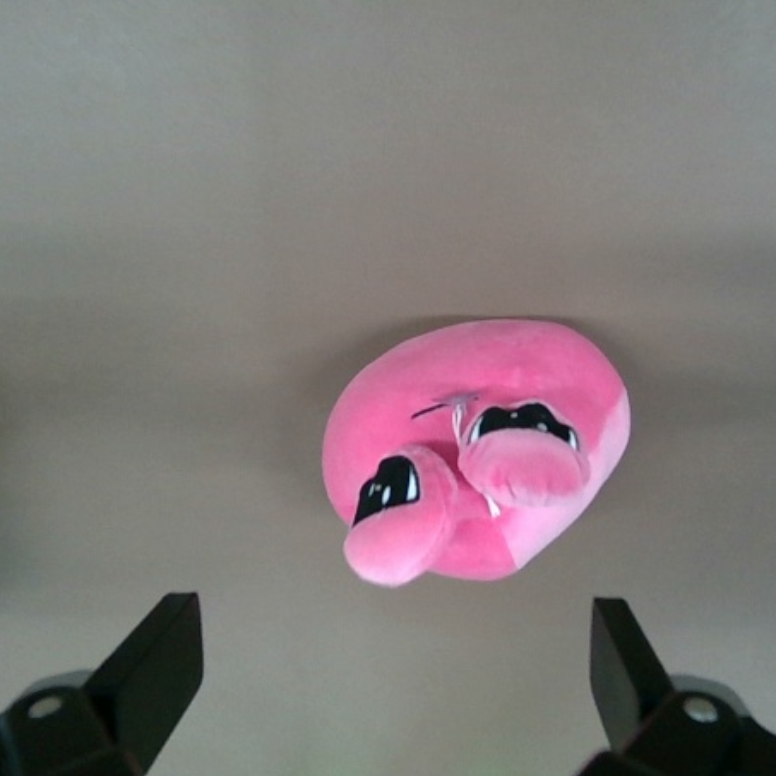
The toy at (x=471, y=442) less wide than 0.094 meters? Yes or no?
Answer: no
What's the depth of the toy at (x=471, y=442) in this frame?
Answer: That's 28.6 centimeters.
